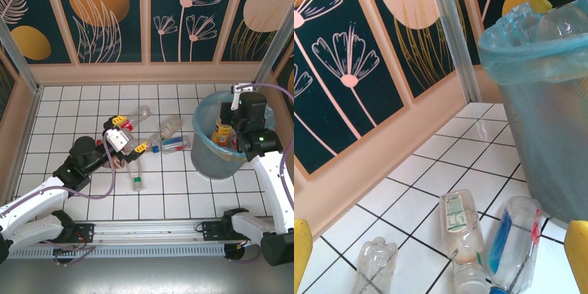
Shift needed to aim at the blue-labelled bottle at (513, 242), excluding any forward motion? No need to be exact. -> right by 115 mm and down by 232 mm
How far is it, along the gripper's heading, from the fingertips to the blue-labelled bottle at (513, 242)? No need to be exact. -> ~203 mm
